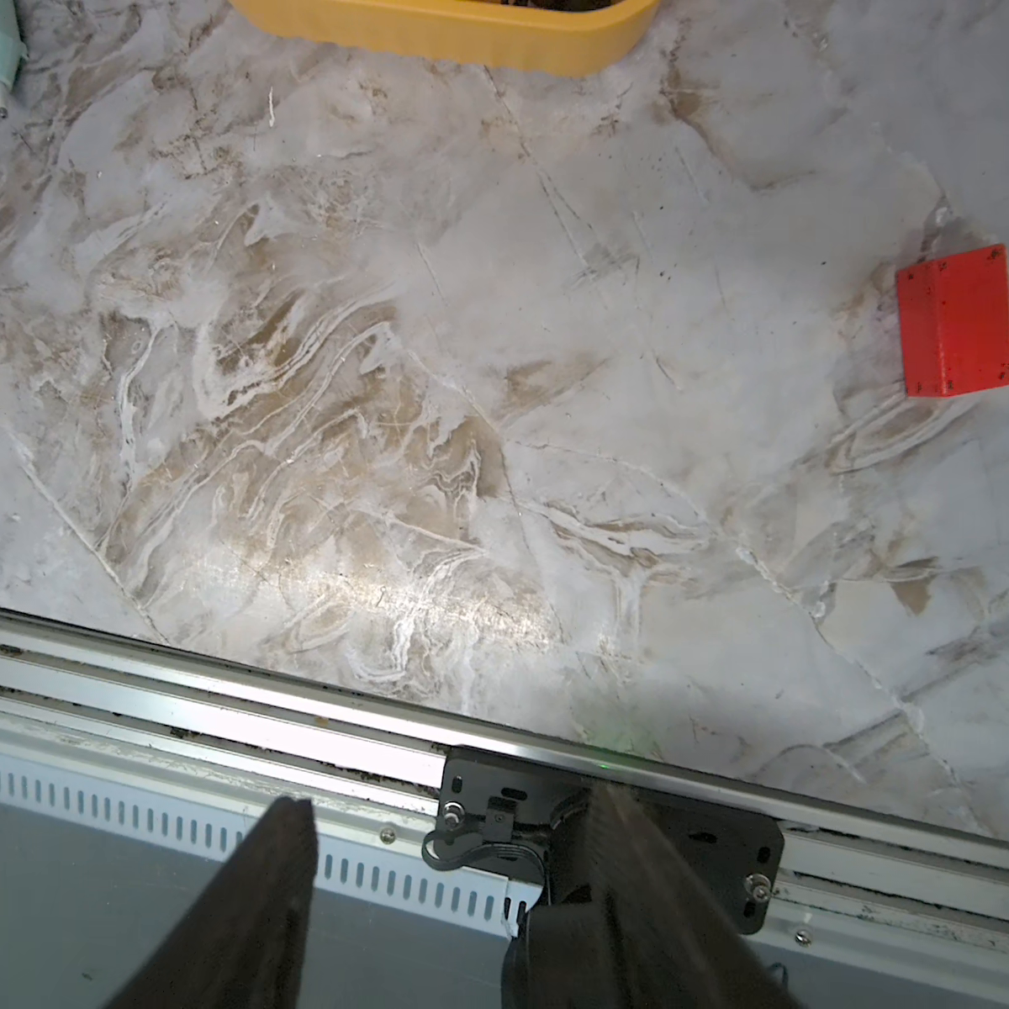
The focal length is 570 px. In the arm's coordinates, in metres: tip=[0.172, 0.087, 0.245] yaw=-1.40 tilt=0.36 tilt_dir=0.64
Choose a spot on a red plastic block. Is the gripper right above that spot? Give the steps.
Red plastic block: pixel (950, 292)
Going straight down, the gripper lands at: (527, 534)
Offset right in the image ≈ 0.185 m
Offset up in the image ≈ 0.115 m
Image right, in the arm's axes = (cos(yaw), sin(yaw)) = (cos(-1.40), sin(-1.40)) = (0.170, -0.985)
Image up, in the arm's axes = (-sin(yaw), cos(yaw)) = (0.985, 0.170)
Move = offset right * image right + offset up * image up = 0.185 * (0.170, -0.985) + 0.115 * (0.985, 0.170) = (0.145, -0.163) m
New position = tip + move = (0.172, 0.087) + (0.145, -0.163) = (0.317, -0.076) m
Distance to move = sqrt(0.145^2 + (-0.163)^2) = 0.218 m
Lined up (within 0.02 m)? 0.218 >= 0.02, so no
